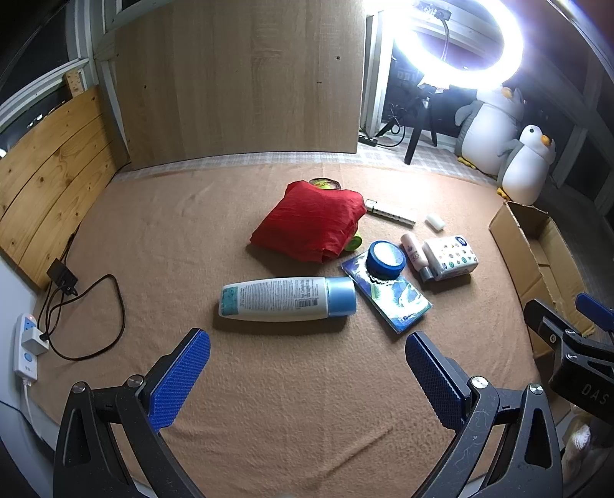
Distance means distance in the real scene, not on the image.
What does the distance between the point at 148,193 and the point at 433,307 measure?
52.9 cm

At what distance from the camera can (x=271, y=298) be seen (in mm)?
232

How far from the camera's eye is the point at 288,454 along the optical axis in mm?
164

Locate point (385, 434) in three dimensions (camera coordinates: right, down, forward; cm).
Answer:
(7.2, 16.5, 17.3)

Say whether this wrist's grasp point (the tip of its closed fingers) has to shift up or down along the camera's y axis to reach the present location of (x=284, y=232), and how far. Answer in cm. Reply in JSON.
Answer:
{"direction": "up", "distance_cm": 6.9}

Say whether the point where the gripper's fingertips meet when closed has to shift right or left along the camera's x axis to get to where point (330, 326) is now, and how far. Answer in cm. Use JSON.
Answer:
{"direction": "right", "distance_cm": 2.3}

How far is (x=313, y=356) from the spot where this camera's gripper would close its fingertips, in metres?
0.111

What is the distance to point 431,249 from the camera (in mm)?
271

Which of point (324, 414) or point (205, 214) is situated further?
point (205, 214)

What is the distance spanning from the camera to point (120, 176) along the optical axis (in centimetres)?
44.3

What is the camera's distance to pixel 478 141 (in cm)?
41.5

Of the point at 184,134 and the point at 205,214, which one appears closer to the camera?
the point at 205,214

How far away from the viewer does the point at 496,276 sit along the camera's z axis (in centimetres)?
27.8

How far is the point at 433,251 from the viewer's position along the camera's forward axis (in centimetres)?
26.8

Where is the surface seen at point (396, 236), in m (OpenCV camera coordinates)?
(0.125, -0.036, 0.319)

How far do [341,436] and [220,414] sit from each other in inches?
4.62

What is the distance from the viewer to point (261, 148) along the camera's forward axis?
45.0 cm

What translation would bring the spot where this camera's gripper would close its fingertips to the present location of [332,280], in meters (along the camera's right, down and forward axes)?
(0.025, -0.015, 0.113)

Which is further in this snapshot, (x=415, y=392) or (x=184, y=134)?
(x=184, y=134)

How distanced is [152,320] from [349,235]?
0.258 meters

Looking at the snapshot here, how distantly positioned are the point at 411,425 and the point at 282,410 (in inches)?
5.07

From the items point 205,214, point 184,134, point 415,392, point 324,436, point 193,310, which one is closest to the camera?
point 324,436

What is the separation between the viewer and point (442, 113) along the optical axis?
48.1 cm

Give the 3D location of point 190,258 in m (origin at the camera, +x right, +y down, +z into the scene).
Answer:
(-0.160, -0.005, 0.292)

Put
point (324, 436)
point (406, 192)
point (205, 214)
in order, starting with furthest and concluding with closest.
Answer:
point (406, 192) > point (205, 214) > point (324, 436)

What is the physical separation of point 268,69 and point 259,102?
72mm

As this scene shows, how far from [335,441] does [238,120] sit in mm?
535
